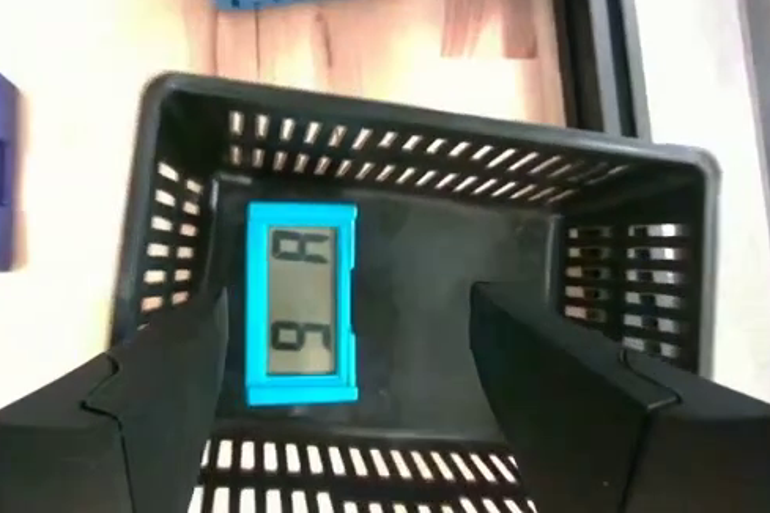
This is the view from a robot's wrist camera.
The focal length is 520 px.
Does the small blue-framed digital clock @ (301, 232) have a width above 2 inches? No
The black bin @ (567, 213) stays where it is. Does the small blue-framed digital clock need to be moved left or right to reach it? right
